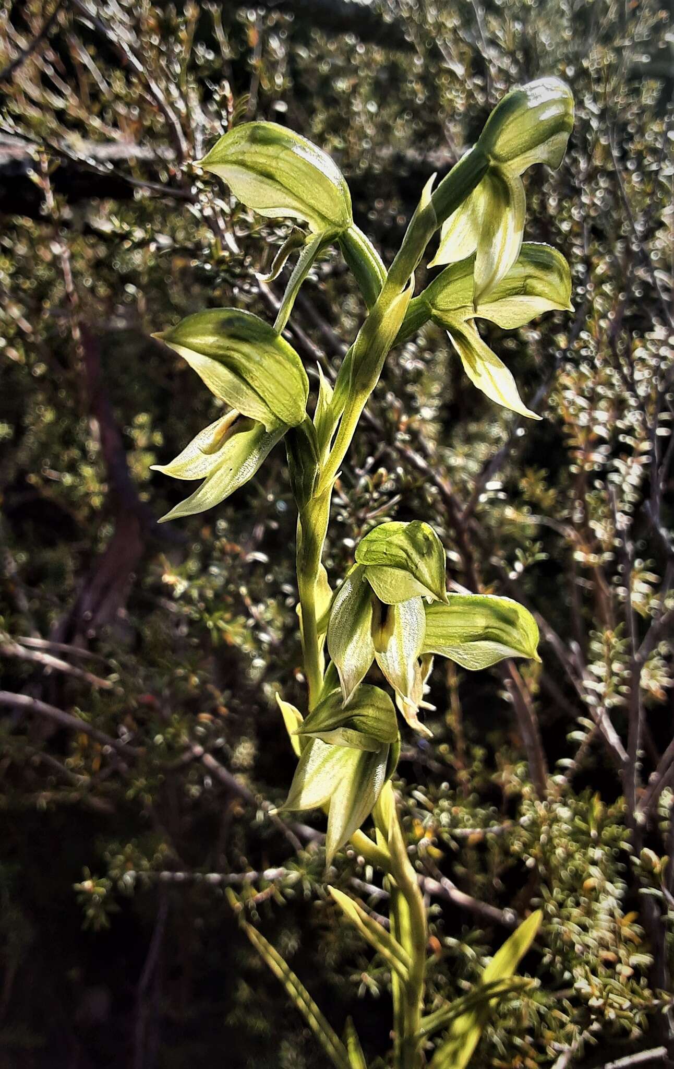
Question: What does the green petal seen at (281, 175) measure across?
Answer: Close to 0.9 centimeters.

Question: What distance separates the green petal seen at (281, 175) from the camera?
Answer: I'd say 9.1 centimeters.

